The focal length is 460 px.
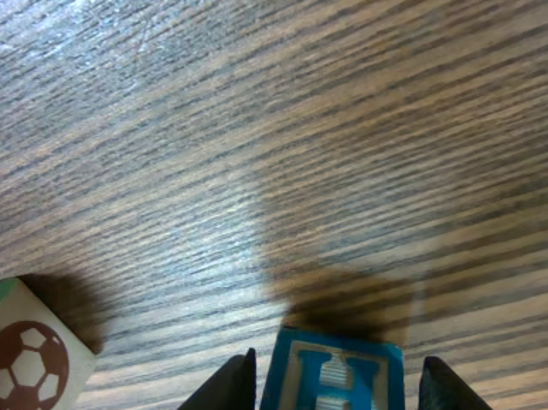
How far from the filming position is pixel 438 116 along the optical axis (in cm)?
7.3

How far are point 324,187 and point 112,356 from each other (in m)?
0.08

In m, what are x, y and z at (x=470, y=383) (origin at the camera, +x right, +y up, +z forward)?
(0.050, -0.046, 0.111)

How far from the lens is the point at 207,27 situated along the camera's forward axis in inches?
2.87

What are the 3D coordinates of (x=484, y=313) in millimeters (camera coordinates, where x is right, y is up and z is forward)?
(47, -24, 96)

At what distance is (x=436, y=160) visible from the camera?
78 mm

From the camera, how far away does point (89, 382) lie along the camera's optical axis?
13.7 centimetres

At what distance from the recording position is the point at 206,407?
0.07 m

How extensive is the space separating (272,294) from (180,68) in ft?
0.17

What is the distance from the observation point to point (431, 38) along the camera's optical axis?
0.07m

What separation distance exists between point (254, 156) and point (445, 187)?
0.115 feet

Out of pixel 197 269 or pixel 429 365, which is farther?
pixel 197 269

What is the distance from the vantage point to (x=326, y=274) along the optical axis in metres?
0.10

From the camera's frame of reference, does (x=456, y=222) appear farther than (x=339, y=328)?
No

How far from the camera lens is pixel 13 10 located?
0.254 feet

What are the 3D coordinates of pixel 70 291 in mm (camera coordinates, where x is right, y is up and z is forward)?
(-47, -21, 115)

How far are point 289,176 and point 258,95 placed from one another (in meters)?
0.02

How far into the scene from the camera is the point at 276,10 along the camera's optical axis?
69mm

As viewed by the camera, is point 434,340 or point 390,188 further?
point 434,340

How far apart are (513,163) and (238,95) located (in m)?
0.05

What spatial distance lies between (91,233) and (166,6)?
0.05 m
